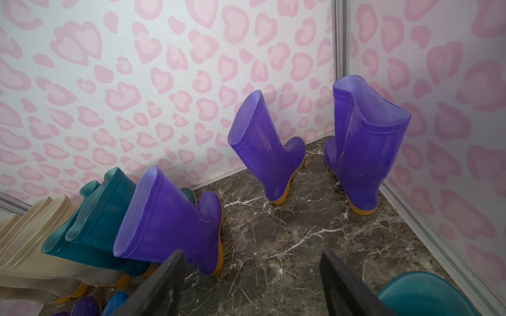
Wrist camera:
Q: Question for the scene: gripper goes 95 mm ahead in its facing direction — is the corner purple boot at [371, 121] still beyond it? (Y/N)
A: Y
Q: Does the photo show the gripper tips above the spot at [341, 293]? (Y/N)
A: Y
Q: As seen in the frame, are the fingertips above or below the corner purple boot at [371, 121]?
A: below
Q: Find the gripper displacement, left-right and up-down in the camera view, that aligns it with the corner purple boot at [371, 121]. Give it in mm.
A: 168 mm right and 21 mm up
